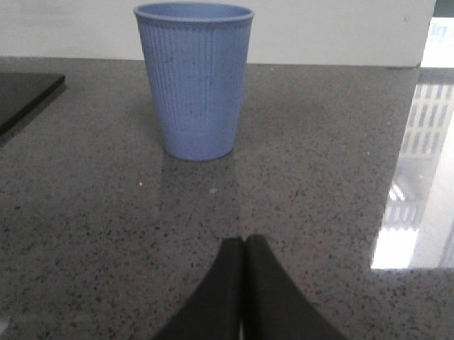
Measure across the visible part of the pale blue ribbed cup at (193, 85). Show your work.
Real size ~ 12.1 cm
Opposite edges: (193, 2), (193, 159)
Size in pixels = 159 - 2 = 157 px
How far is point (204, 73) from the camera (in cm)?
26.1
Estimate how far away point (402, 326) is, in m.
0.179
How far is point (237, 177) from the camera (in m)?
0.285
